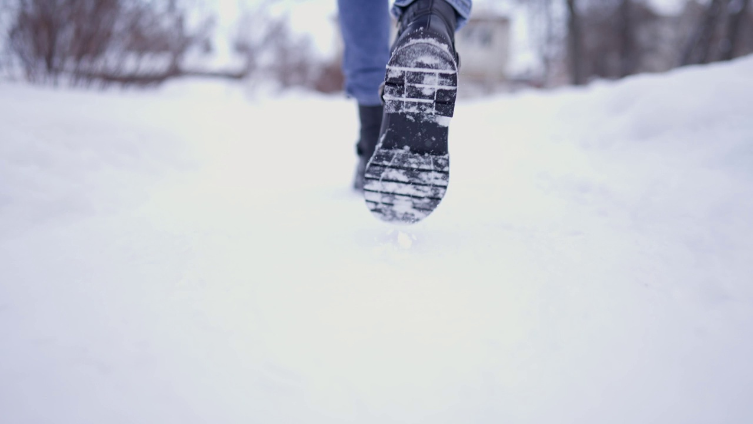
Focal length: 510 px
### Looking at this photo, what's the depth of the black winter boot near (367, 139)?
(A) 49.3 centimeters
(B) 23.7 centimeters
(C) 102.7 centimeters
(C)

